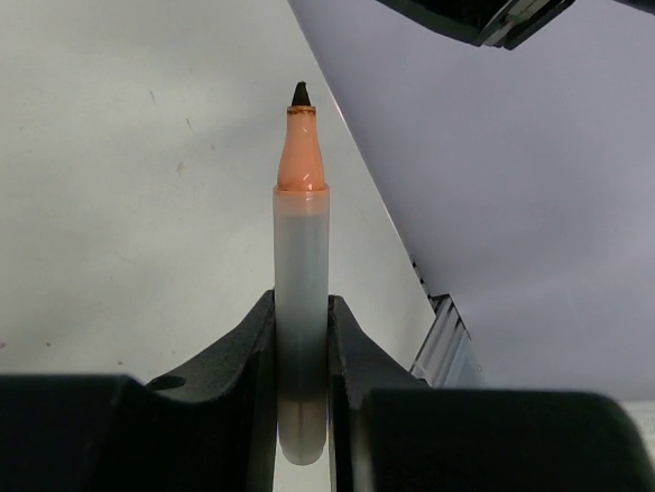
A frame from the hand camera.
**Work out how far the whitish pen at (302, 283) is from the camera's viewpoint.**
111 mm.

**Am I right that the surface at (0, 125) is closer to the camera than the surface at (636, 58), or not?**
Yes.

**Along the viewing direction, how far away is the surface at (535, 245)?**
620 mm.

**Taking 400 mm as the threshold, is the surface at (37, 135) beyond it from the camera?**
No.

